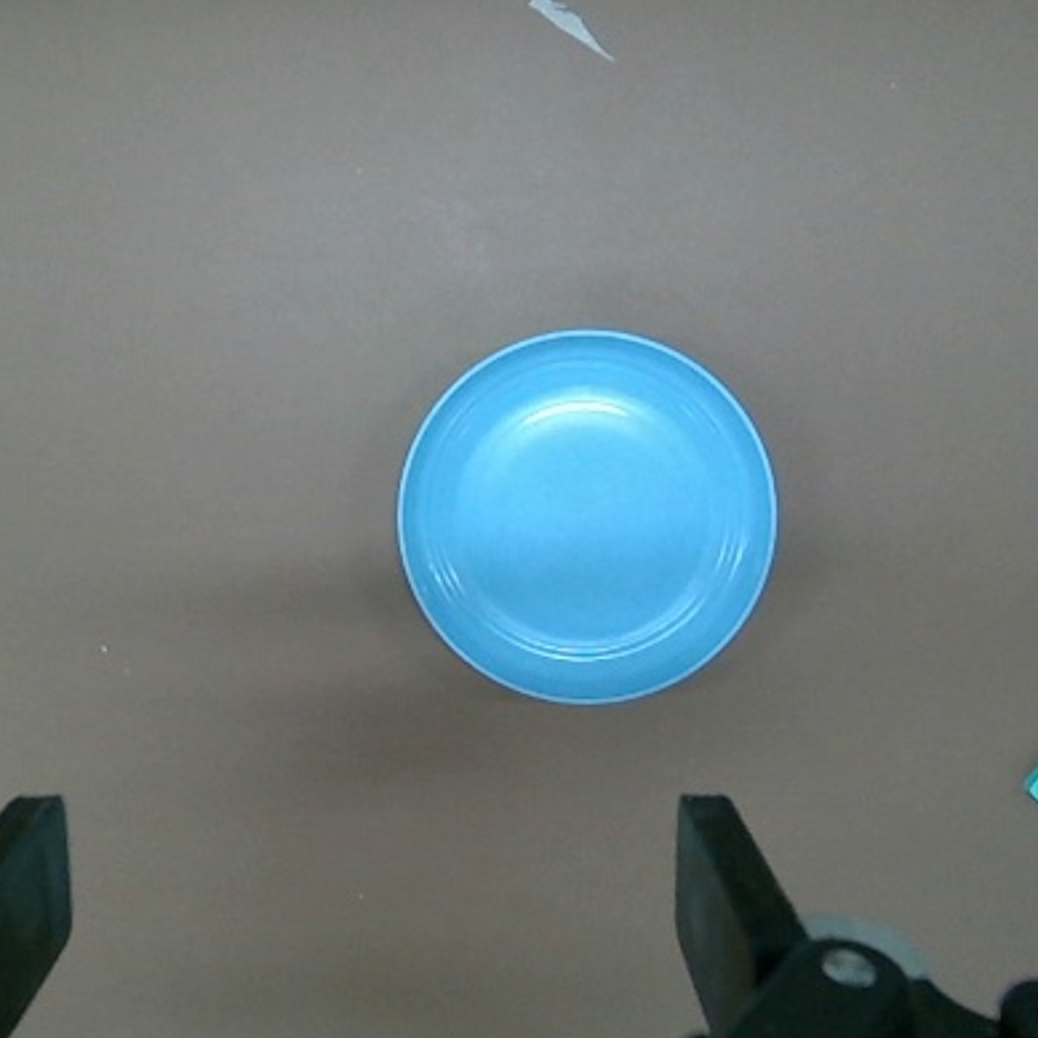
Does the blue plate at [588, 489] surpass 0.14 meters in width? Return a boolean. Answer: True
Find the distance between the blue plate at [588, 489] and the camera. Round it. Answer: Looks like 0.56 meters.
